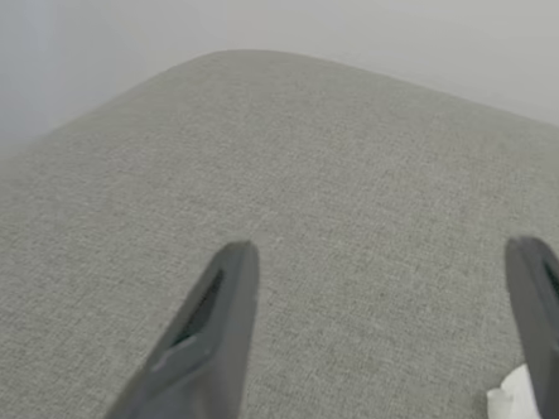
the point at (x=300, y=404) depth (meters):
0.24
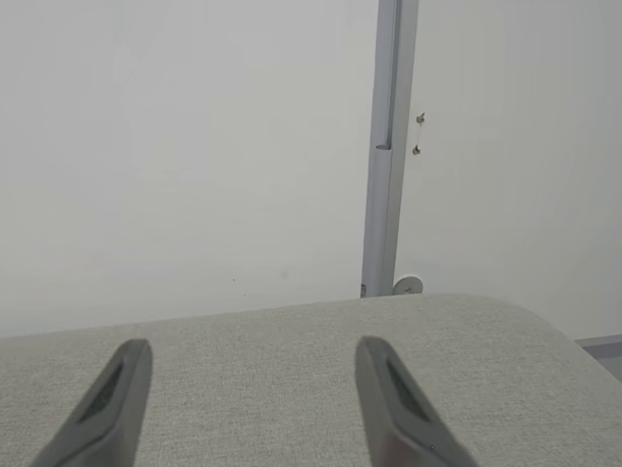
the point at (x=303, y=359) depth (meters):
0.39
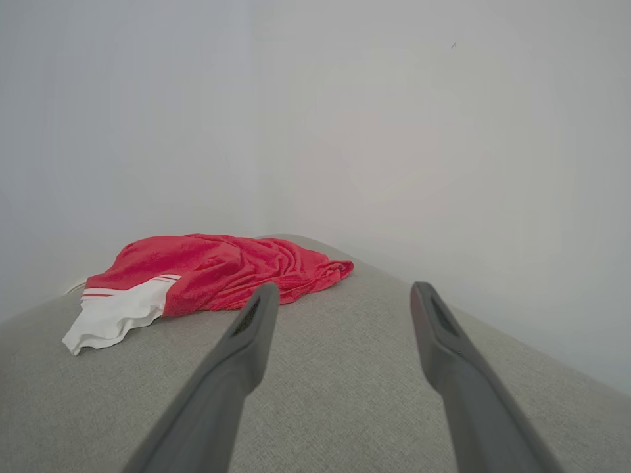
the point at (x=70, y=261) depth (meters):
0.83
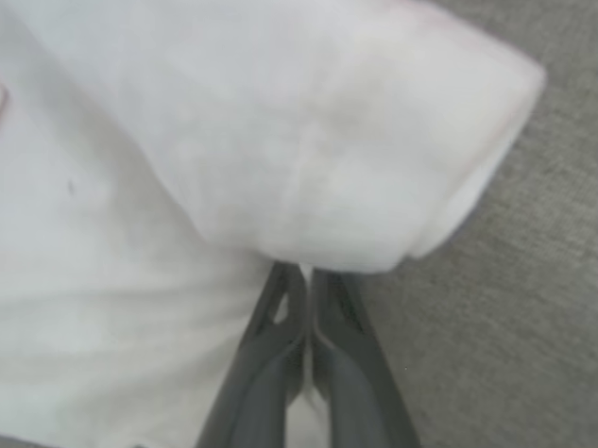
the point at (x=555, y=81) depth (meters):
0.07
